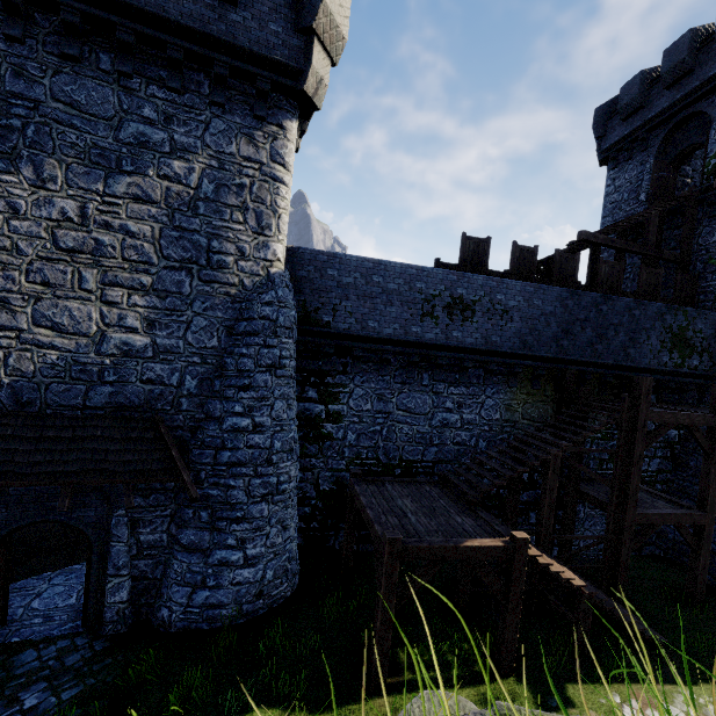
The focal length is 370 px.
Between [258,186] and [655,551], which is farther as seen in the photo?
[655,551]

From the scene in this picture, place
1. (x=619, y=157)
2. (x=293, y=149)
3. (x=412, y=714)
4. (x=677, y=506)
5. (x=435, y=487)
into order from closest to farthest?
1. (x=412, y=714)
2. (x=293, y=149)
3. (x=435, y=487)
4. (x=677, y=506)
5. (x=619, y=157)

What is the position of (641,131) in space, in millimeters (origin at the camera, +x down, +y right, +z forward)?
(-11978, 15007, 19896)

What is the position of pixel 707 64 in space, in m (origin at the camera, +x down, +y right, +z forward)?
(-12.95, 15.43, 16.63)

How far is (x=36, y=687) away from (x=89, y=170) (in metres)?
10.9

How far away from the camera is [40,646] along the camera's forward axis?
27.3 feet

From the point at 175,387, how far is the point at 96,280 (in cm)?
301

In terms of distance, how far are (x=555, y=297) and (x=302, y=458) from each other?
35.3 ft

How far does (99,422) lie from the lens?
855 cm

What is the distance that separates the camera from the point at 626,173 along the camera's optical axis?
21.1 metres

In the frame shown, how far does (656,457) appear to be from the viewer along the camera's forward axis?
1547 cm

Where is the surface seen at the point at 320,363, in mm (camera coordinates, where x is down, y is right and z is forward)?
(207, -1255, 12519)

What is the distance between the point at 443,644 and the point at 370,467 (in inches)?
213

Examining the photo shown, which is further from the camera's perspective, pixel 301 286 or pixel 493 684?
pixel 301 286

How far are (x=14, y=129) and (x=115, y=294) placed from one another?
3794 millimetres

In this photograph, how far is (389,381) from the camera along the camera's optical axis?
42.7ft

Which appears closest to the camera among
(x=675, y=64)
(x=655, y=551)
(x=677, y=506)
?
(x=677, y=506)

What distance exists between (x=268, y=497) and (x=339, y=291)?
256 inches

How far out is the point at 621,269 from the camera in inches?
600

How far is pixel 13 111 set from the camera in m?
7.92

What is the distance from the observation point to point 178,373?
934 centimetres

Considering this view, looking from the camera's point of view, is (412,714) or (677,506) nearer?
(412,714)

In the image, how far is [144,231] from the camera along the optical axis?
8.91 metres
